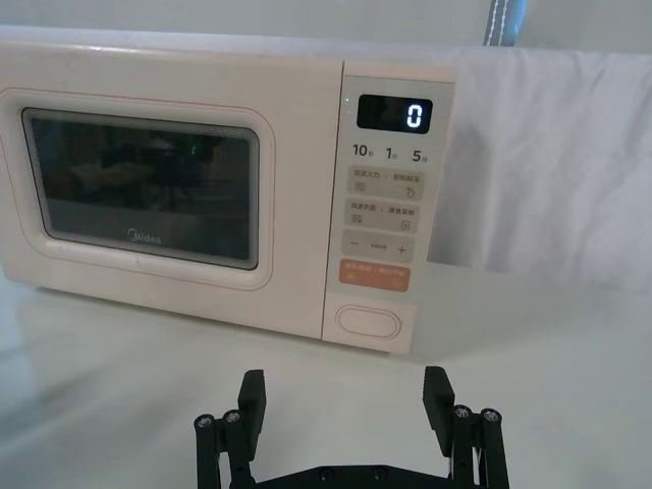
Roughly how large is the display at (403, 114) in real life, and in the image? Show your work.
Real size ≈ 5.2 cm
Edges: (357, 110), (430, 117)
Size in pixels = √((430 - 357)² + (117 - 110)²) = 73 px
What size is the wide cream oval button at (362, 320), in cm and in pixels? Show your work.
Real size ≈ 5.6 cm
Edges: (337, 316), (400, 327)
Size in pixels = √((400 - 337)² + (327 - 316)²) = 64 px
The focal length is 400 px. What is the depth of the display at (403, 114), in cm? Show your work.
Depth = focal length · real size / size in pixels = 400 · 5.2 / 73 = 28.5 cm
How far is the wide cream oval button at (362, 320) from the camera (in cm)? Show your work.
Depth = focal length · real size / size in pixels = 400 · 5.6 / 64 = 35.0 cm
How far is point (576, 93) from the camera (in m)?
0.556
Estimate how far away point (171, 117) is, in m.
0.323
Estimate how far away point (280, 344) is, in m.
0.385
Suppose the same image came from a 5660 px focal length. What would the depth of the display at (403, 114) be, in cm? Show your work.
Depth = focal length · real size / size in pixels = 5660 · 5.2 / 73 = 403.2 cm
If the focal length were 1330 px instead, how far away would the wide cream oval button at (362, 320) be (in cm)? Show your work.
Depth = focal length · real size / size in pixels = 1330 · 5.6 / 64 = 116.4 cm
